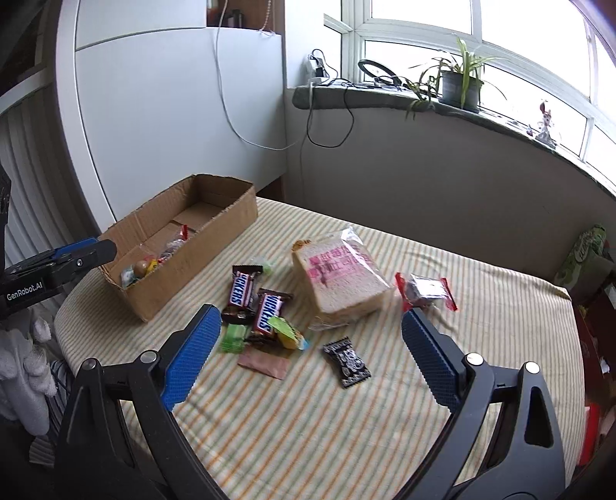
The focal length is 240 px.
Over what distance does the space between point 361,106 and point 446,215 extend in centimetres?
40.9

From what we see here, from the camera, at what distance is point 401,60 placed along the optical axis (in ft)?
3.143

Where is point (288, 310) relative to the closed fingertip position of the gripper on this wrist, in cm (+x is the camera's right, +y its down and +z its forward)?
(-2.4, 3.9, 12.8)

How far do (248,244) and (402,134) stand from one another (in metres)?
0.520

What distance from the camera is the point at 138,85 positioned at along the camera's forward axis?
275 millimetres

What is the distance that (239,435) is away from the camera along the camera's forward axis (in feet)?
0.479

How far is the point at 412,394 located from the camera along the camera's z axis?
0.174 metres

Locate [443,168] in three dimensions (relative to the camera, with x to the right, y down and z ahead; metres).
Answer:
(0.378, -0.210, 0.570)

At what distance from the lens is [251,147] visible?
0.636 metres

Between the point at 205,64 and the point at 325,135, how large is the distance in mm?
425

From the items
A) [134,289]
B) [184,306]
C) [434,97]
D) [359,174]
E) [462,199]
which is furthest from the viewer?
[359,174]

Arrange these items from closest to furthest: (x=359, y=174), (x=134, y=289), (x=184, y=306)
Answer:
(x=134, y=289) < (x=184, y=306) < (x=359, y=174)

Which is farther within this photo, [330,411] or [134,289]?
[134,289]

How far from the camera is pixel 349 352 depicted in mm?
208

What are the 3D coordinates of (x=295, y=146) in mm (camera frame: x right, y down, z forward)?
(-46, -326, 757)

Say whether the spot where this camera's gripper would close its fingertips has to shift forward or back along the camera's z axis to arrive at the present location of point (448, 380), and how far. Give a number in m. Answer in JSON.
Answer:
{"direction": "back", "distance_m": 0.071}

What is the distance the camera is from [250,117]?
0.585 m

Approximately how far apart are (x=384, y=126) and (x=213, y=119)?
456mm

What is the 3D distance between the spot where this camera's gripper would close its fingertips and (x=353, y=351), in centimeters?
11.3

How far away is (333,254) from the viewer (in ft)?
0.862

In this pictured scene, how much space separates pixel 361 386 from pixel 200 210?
1.278 feet

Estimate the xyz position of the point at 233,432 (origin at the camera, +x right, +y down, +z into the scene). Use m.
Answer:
(-0.065, 0.164, 0.148)

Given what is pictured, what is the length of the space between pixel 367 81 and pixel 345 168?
83.7 cm

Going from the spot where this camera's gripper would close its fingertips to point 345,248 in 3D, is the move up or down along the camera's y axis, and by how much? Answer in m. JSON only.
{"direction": "up", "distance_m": 0.031}

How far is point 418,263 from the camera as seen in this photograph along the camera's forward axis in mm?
307

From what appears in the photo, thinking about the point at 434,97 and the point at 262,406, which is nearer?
the point at 262,406

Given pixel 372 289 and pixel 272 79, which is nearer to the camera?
pixel 372 289
